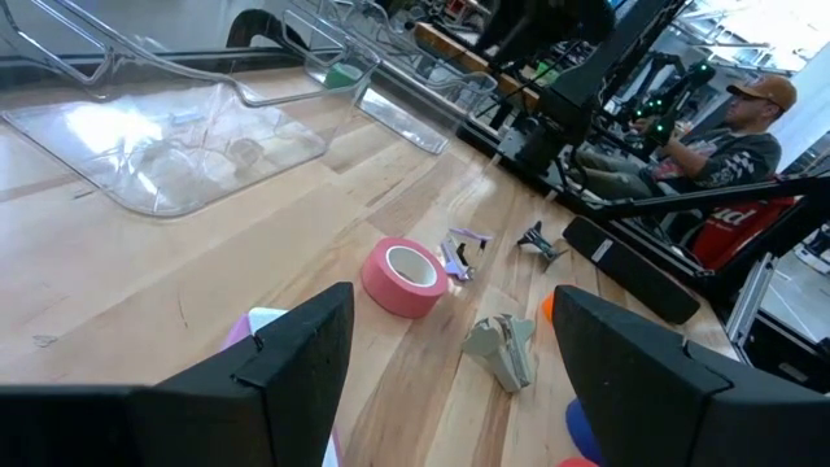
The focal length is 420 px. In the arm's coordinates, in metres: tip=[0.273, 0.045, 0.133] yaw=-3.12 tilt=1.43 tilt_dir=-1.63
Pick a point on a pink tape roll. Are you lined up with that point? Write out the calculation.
Pink tape roll: at (402, 274)
Where the gripper would land, going straight down: below the picture
Error right in the picture ≈ 0.034 m
Error up in the picture ≈ 0.182 m
Picture right, in the arm's axes = (cos(yaw), sin(yaw)) = (cos(-3.12), sin(-3.12)) = (-1.000, -0.022)
Picture up, in the arm's axes = (-sin(yaw), cos(yaw)) = (0.022, -1.000)
Move = error right × picture right + error up × picture up = 0.034 × (-1.000, -0.022) + 0.182 × (0.022, -1.000) = (-0.030, -0.183) m
New position = tip + move = (0.273, 0.045) + (-0.030, -0.183) = (0.243, -0.138) m
Distance to move = √((-0.030)² + (-0.183)²) = 0.185 m
Lined up (within 0.02 m)? 0.185 ≥ 0.02, so no
